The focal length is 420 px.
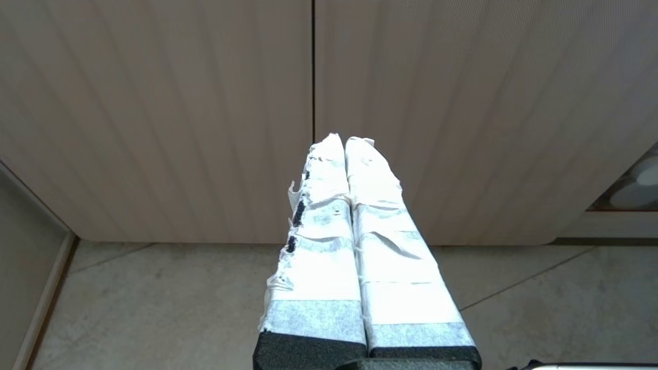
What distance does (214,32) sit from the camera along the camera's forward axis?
381 mm

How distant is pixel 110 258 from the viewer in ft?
2.549

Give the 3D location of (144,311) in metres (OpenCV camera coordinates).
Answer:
(-0.324, 0.221, 0.726)

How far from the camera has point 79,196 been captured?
2.023 ft

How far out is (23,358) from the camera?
64.8 centimetres

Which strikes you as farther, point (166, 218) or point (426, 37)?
point (166, 218)

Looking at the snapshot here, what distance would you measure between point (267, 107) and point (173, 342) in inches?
18.28

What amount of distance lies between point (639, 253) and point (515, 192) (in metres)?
0.390

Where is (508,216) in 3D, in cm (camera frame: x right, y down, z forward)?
(28.3, 5.0, 68.8)

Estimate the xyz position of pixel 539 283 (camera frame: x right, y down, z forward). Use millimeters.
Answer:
(380, 178, 788)

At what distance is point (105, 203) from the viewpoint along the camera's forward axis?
63.6 cm

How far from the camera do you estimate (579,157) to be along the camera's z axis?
552 mm

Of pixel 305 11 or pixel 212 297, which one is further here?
pixel 212 297

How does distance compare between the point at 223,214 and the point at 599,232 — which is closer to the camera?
the point at 223,214

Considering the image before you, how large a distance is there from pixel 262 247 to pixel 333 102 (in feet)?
1.396

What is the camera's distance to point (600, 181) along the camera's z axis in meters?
0.599

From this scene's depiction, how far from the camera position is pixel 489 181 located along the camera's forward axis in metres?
0.599

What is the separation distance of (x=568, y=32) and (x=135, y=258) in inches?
29.58

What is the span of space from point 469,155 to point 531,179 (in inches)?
4.42

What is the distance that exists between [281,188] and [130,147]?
0.682ft

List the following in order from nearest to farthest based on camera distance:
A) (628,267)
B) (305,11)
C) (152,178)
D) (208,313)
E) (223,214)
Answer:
(305,11), (152,178), (223,214), (208,313), (628,267)

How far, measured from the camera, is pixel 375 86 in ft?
1.456

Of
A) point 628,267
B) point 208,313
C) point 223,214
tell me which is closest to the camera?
point 223,214
